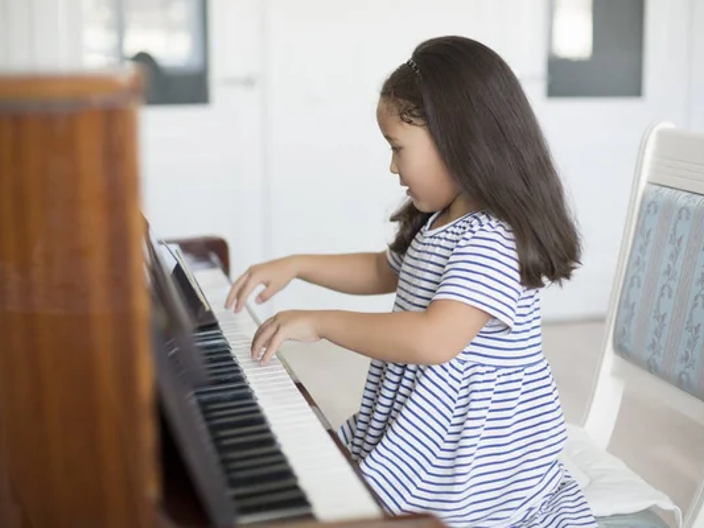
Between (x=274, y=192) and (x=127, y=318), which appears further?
(x=274, y=192)

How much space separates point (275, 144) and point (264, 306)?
61 cm

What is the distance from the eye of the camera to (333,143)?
3.92 meters

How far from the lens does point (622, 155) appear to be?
167 inches

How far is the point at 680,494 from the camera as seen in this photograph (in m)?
2.53

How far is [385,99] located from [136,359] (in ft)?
2.70

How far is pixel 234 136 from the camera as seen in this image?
3.83 meters

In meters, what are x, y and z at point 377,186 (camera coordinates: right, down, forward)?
(0.09, -0.29, 4.01)

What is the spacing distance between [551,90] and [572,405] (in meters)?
1.46

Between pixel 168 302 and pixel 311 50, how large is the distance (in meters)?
3.00

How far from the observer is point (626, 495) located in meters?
1.45

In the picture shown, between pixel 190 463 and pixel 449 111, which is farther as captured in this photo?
pixel 449 111

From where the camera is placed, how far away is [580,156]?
4198 mm

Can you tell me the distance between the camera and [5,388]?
73cm

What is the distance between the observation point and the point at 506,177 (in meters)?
1.41

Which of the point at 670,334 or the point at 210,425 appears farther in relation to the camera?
the point at 670,334

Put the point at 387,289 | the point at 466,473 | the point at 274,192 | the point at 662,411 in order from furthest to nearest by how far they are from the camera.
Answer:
1. the point at 274,192
2. the point at 662,411
3. the point at 387,289
4. the point at 466,473

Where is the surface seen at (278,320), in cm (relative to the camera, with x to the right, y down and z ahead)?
(-9, 7, 132)

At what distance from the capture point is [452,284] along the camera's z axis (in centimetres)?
131

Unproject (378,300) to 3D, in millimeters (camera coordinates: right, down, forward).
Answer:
(100, 137, 4073)

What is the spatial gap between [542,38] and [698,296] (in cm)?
273

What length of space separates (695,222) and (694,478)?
1.29 m

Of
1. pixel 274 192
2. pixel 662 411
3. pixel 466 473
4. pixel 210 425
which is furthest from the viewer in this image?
pixel 274 192
